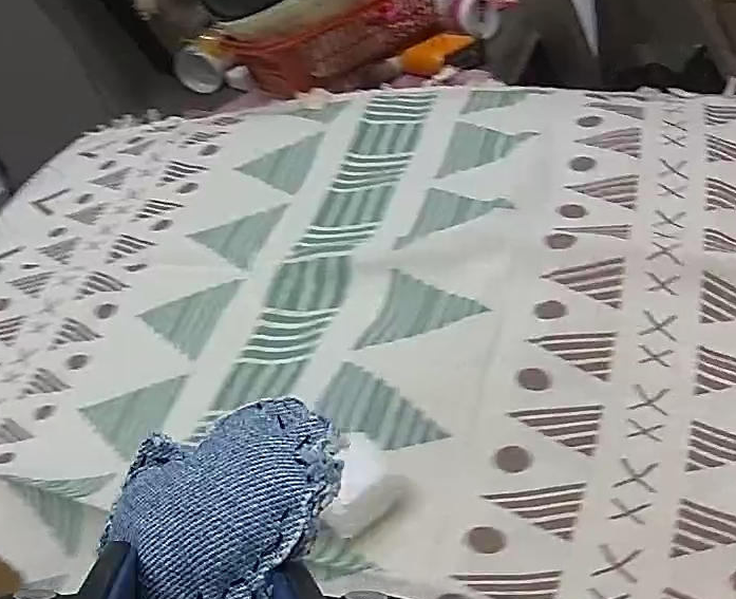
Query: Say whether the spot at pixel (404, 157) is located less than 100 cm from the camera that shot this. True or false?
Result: true
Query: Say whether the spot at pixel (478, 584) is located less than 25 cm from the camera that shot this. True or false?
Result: false
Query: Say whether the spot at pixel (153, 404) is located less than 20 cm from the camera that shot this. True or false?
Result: false
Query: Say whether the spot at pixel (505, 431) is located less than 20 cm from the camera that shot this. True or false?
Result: false
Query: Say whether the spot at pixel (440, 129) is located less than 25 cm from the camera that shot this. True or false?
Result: false
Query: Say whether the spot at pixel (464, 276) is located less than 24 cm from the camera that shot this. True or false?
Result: false
